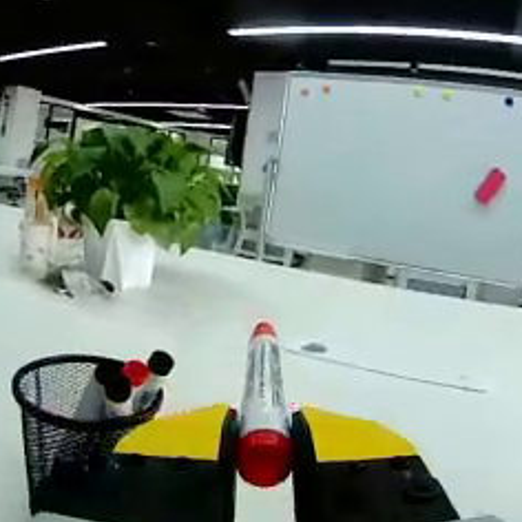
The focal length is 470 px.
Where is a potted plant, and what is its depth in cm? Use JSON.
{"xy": [140, 189], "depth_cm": 76.3}
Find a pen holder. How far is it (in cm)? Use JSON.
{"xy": [71, 445], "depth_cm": 20.4}
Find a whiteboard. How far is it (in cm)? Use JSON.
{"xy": [381, 169], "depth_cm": 142.2}
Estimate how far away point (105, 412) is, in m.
0.22
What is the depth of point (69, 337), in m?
0.55
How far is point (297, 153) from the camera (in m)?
1.55
